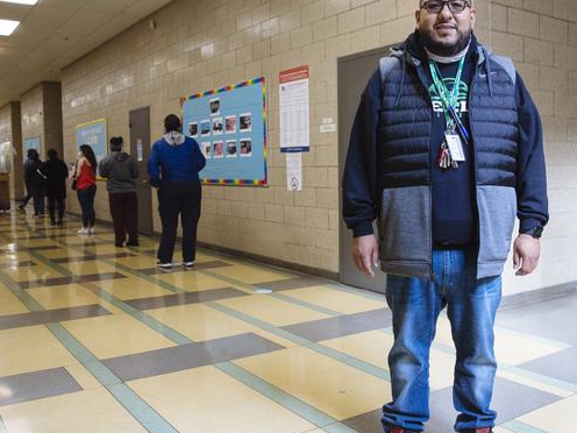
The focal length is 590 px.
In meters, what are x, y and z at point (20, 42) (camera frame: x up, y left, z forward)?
(2.99, 4.61, 10.04)

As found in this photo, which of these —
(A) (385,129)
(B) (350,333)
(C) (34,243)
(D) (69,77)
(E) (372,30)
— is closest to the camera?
(A) (385,129)

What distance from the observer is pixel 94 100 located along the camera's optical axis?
10.8 m

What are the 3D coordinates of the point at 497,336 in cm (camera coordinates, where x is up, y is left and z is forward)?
(-71, -123, 354)

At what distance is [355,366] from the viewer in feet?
9.96

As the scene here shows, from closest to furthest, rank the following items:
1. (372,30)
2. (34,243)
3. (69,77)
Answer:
(372,30), (34,243), (69,77)

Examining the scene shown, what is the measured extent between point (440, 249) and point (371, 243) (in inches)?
8.8

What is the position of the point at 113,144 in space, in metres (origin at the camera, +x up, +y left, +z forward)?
(0.88, 2.16, 7.25)

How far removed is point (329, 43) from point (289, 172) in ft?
4.24

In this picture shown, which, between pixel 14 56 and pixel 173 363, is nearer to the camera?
pixel 173 363

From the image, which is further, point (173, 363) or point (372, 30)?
point (372, 30)

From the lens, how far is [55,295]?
4.71 m

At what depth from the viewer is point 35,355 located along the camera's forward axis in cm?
322

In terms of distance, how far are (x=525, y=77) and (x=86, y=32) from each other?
7380 mm

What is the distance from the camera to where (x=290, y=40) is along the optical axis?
5572 mm

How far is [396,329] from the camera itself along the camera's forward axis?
2049 mm

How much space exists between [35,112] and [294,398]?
14.5 m

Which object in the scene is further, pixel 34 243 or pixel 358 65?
pixel 34 243

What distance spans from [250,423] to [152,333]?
142 centimetres

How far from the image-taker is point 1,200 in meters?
13.1

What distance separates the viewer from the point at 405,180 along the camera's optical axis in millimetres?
1927

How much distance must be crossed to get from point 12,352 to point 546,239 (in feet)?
12.2

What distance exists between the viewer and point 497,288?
201 cm
